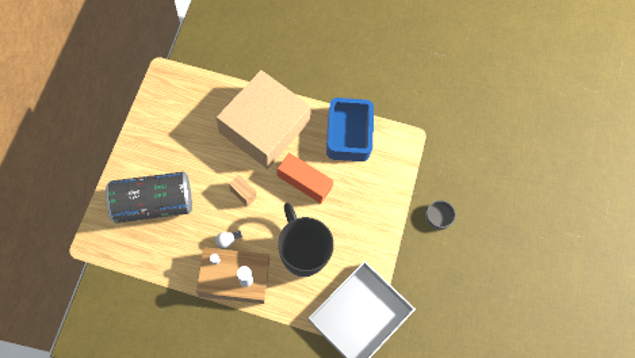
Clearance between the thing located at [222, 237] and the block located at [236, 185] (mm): 42
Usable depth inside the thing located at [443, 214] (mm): 14
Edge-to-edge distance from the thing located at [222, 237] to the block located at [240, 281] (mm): 7
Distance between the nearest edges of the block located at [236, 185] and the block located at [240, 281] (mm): 81
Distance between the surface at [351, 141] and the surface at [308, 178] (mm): 109
